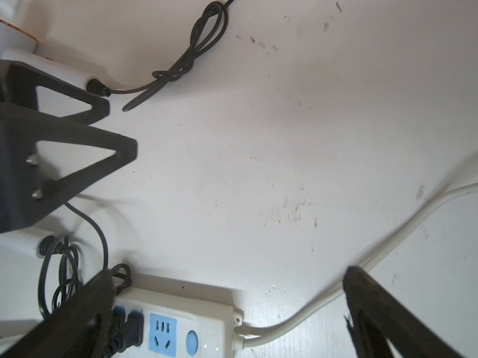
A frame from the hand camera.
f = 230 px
* **side shift to align with the white power strip at 189,328:** 3.6cm left
* **end effector to the white power strip at 189,328 axial:** 7.1cm
* **Wrist camera up/down from the gripper's centerline toward the white power strip at 189,328:** down
